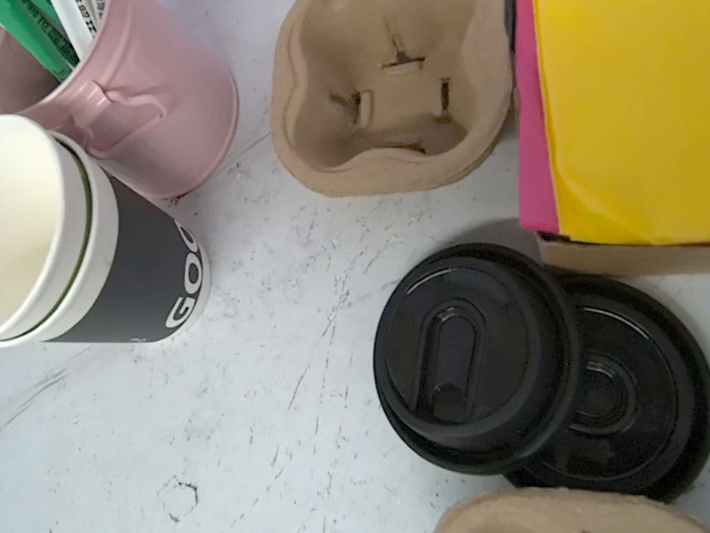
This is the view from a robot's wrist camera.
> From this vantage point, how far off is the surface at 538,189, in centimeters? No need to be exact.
The camera sees the surface at 538,189 at a depth of 22 cm.
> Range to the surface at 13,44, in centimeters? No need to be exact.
The depth of the surface at 13,44 is 29 cm.
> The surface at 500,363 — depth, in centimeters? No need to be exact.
The surface at 500,363 lies at roughly 24 cm from the camera.
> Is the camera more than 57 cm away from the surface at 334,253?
no
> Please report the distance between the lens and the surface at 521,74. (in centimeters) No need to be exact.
From the viewpoint of this photo, the surface at 521,74 is 24 cm away.
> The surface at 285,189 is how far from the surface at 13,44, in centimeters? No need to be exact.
Measured point to point, the surface at 13,44 and the surface at 285,189 are 16 cm apart.
